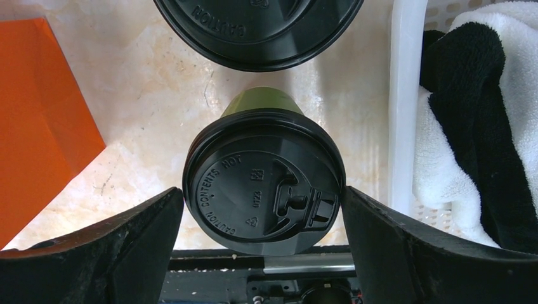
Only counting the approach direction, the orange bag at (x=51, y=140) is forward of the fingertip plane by 4.9 centimetres.
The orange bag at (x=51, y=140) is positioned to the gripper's left.
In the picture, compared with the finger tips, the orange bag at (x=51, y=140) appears higher.
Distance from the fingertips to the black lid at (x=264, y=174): 1.9 centimetres.
